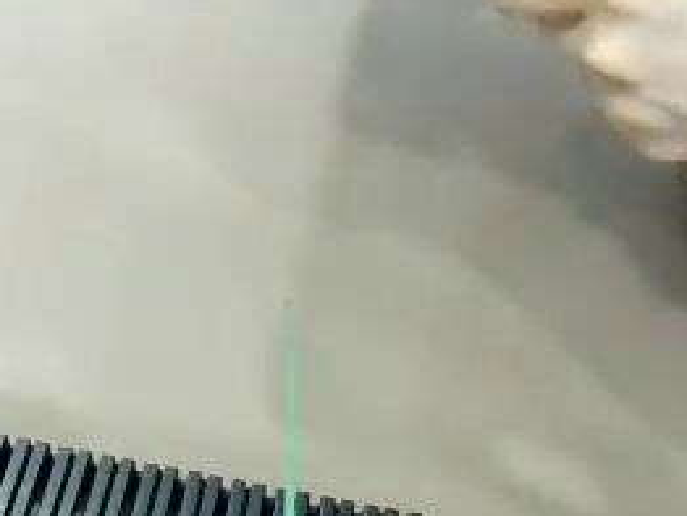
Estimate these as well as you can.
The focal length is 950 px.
Could you estimate how far the point at (148,310) is from the camera in m? Return JSON.
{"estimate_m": 0.388}
Which of these is closer to the viewer: the point at (111,37) or the point at (449,388)? Return JSON.
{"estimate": "point at (449,388)"}
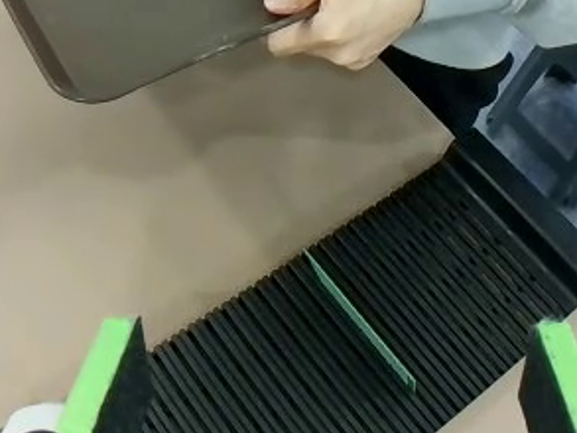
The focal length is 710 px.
Could you estimate how far the rack at (286,398) is from the camera in m? Return JSON.
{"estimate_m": 0.514}
Which of these is closer to the viewer: the point at (357,396) or the point at (548,357)? Return JSON.
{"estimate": "point at (548,357)"}
